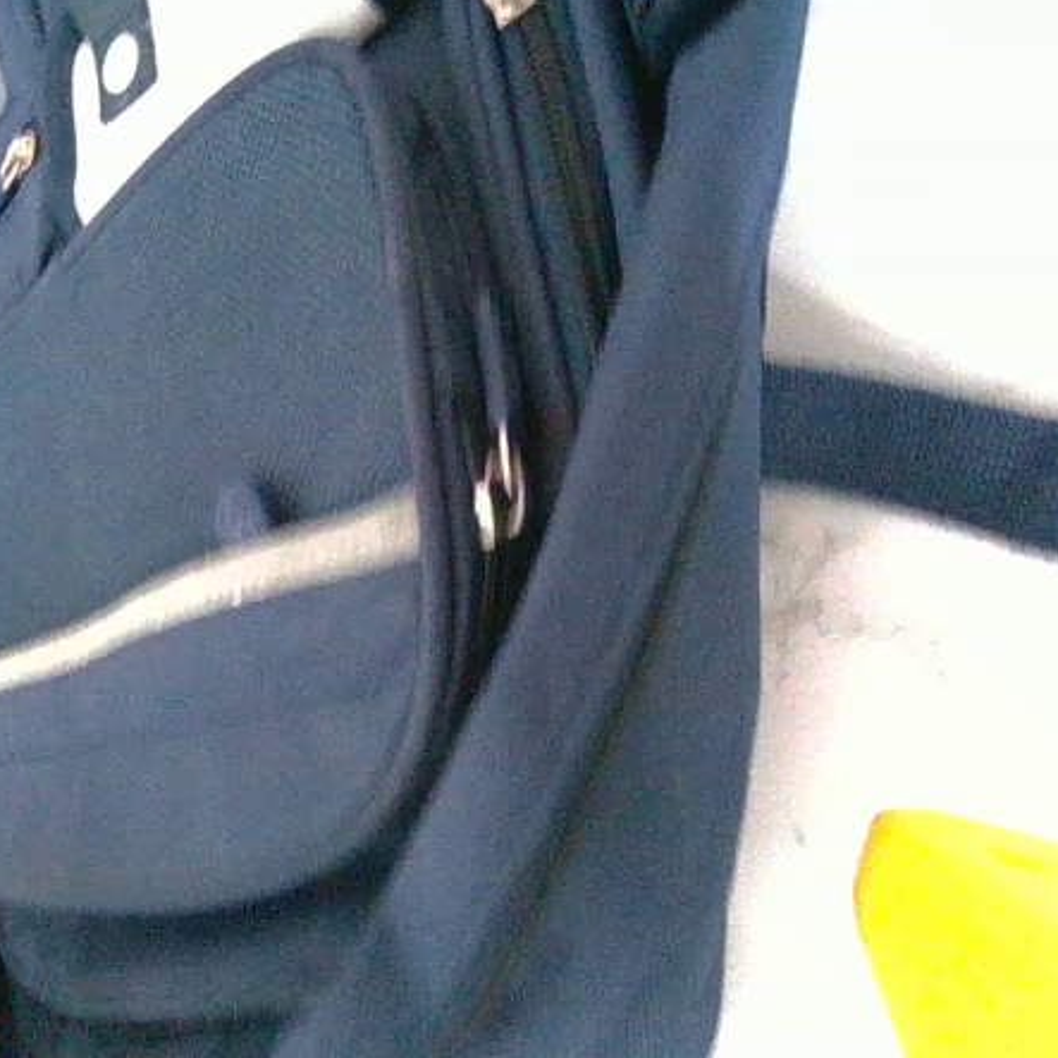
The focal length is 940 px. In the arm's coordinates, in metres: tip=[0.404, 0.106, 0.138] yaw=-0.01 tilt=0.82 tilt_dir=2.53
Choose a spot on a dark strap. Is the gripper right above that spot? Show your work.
Dark strap: pixel (634, 629)
Spot straight below the gripper: (823, 672)
Error right in the picture ≈ -0.003 m
Error up in the picture ≈ 0.017 m
Picture right, in the arm's axes = (cos(yaw), sin(yaw)) = (cos(-0.01), sin(-0.01)) = (1.000, -0.010)
Picture up, in the arm's axes = (-sin(yaw), cos(yaw)) = (0.010, 1.000)
Move = error right × picture right + error up × picture up = -0.003 × (1.000, -0.010) + 0.017 × (0.010, 1.000) = (-0.003, 0.017) m
New position = tip + move = (0.404, 0.106) + (-0.003, 0.017) = (0.401, 0.123) m
Length of the move = √((-0.003)² + 0.017²) = 0.017 m
Lined up (within 0.02 m)? 0.017 < 0.02, so yes
